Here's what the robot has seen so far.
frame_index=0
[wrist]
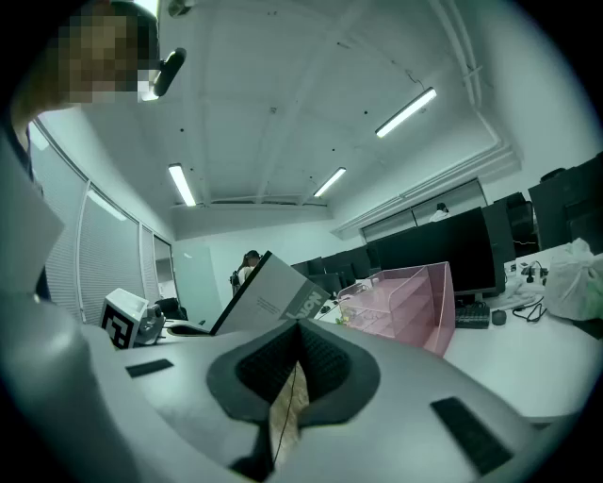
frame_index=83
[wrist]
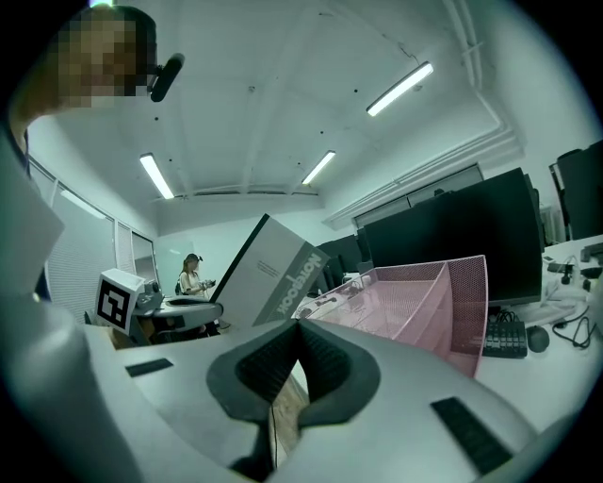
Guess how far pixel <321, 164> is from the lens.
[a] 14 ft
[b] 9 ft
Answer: b
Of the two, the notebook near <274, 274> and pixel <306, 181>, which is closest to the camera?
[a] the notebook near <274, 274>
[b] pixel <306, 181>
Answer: a
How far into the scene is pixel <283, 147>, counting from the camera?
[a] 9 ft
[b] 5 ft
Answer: a
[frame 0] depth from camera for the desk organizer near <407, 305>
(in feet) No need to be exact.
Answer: 1 ft
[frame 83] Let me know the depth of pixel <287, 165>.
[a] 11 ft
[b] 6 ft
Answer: a
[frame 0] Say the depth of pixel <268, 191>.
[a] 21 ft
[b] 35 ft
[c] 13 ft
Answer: c
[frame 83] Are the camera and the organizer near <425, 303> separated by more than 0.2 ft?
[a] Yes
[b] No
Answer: a
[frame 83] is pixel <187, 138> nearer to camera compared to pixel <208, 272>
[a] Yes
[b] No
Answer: a
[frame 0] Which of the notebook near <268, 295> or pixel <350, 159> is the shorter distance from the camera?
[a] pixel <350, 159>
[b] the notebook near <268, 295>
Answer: b
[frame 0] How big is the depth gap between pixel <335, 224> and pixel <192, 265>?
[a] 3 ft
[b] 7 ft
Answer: b
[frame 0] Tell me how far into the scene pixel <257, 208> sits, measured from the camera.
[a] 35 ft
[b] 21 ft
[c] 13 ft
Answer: c
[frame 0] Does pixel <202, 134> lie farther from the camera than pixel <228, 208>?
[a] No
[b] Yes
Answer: a
